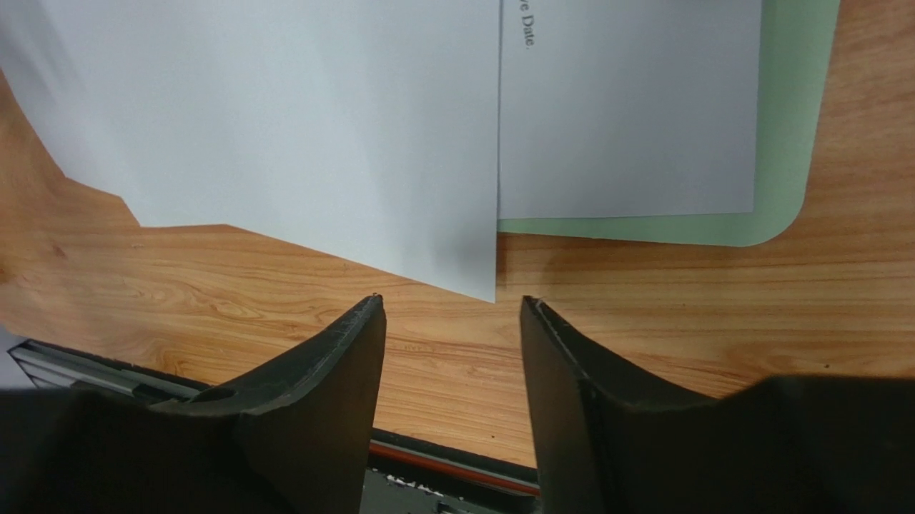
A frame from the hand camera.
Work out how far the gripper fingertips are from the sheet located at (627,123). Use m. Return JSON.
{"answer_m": 0.075}
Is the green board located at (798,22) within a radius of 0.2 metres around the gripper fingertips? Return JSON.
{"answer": true}
